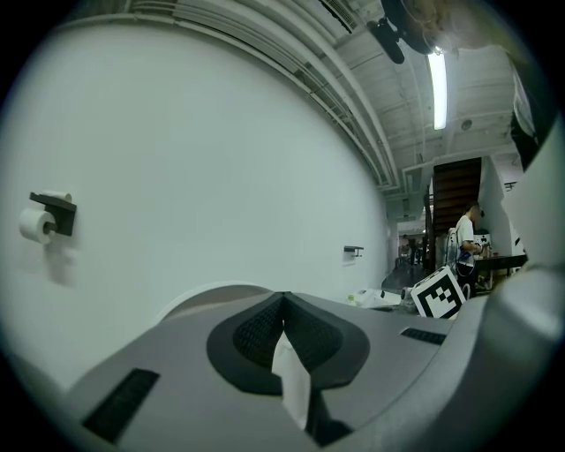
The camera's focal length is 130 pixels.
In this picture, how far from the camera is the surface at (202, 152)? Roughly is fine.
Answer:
Roughly 44 centimeters.
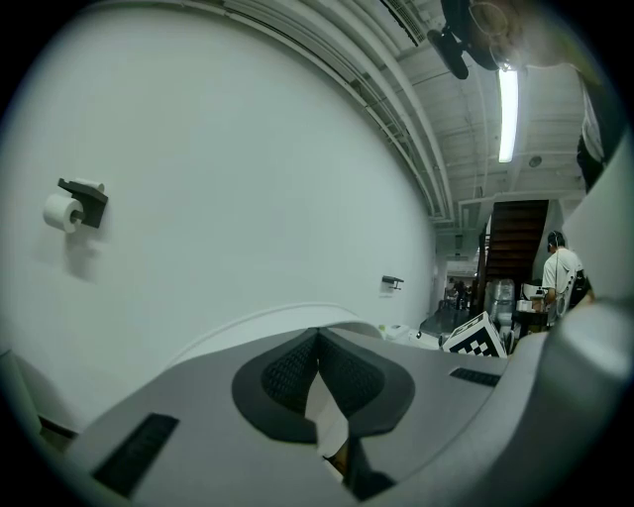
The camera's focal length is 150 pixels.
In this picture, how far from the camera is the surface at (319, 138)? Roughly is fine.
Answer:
Roughly 71 centimeters.
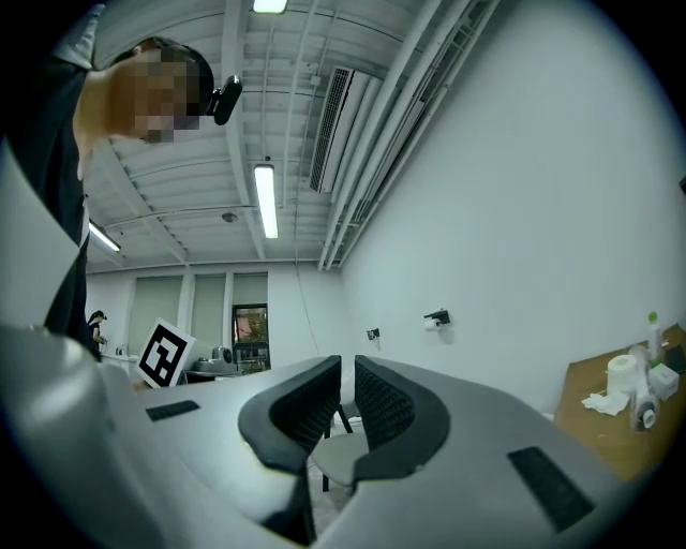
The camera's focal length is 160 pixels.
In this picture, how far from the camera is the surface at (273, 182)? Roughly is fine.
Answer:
Roughly 143 centimeters.
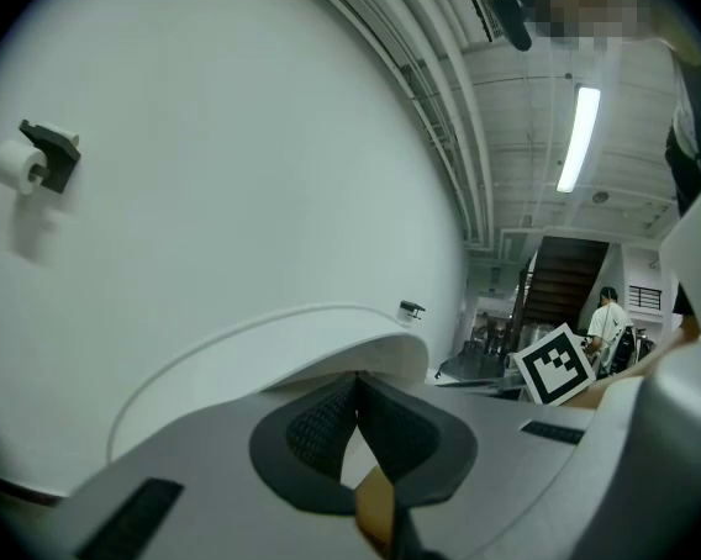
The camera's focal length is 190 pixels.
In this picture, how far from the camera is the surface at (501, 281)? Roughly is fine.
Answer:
Roughly 377 centimeters.
